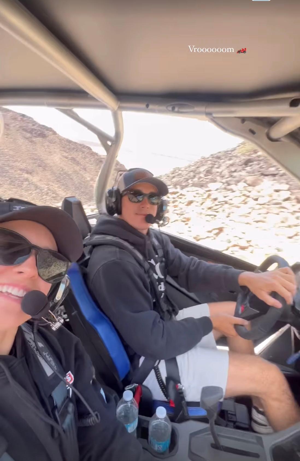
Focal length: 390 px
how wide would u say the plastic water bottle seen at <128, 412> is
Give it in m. I'd estimate 0.060 meters.
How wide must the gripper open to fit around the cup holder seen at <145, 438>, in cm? Around 9.9 centimeters, I'd say.
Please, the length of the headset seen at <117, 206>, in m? It's about 0.222 meters long.
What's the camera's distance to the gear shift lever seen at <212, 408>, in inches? About 35.6 inches.
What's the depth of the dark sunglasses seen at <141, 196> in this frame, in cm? Around 138.0 centimeters.
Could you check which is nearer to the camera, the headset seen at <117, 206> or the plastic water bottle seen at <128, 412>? The plastic water bottle, I think.
